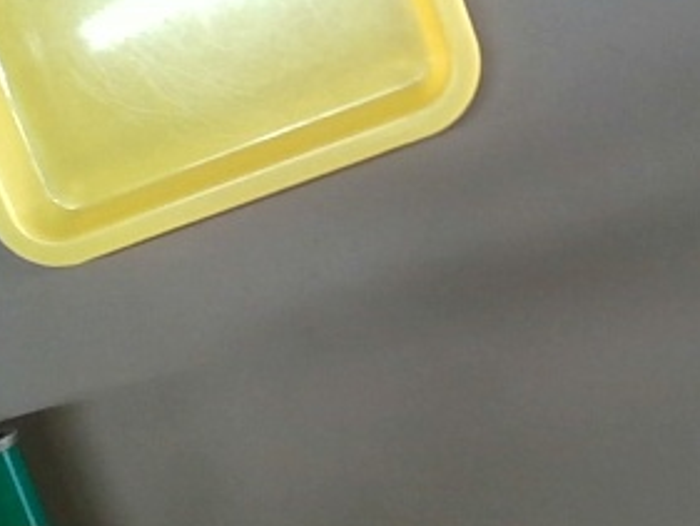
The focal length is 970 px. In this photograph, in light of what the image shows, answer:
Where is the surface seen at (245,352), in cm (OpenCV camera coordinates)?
(-5.7, 4.9, 54.1)

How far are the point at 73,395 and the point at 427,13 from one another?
0.946 feet

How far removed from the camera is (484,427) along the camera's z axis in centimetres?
54.1

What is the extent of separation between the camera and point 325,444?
1.807ft

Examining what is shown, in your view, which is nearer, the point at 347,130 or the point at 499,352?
the point at 347,130

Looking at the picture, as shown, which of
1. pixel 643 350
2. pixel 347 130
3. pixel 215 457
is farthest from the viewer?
pixel 215 457

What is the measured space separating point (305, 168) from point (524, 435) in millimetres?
194

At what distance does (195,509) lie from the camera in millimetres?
568

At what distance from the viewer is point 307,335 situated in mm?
536

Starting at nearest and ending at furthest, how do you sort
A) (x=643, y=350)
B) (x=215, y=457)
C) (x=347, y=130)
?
(x=347, y=130) < (x=643, y=350) < (x=215, y=457)

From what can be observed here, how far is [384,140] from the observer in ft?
1.587

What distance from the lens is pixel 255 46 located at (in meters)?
0.498

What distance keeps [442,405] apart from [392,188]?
125mm

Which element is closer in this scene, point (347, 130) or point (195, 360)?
point (347, 130)

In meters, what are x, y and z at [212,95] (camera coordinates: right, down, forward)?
(-0.071, -0.088, 0.506)

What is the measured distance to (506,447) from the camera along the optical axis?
1.780 feet

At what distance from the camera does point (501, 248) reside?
20.24 inches

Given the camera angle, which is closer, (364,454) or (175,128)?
(175,128)

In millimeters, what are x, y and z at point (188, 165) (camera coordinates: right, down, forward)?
(-85, -52, 517)

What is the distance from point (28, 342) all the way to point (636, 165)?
347mm

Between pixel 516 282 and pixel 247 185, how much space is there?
15.2cm

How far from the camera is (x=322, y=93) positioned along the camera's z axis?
50.1 centimetres

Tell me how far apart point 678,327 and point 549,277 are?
0.077 m
